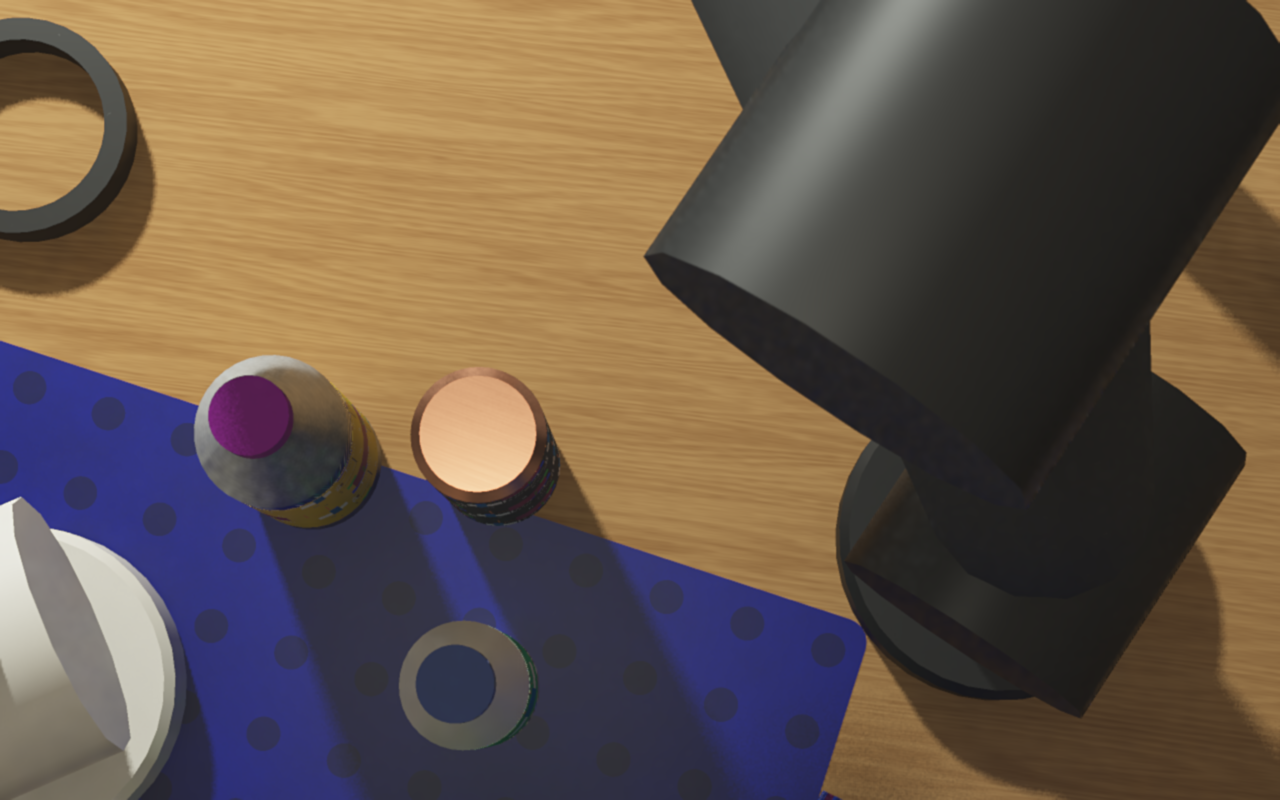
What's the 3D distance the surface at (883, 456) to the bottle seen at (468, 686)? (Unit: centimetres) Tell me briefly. Roughly 22.0 centimeters in a straight line.
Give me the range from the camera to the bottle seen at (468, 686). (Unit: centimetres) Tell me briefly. Estimated at 101.9 centimeters.
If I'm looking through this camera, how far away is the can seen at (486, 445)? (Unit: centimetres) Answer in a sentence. It's 103.5 centimeters away.
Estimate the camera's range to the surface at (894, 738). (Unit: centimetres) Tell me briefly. 115.3 centimeters, roughly.
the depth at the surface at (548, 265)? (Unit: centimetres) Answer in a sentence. It's 117.9 centimeters away.
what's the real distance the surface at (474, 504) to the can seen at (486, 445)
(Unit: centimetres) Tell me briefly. Around 2.6 centimeters, point to point.
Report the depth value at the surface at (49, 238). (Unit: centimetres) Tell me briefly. About 118.0 centimeters.
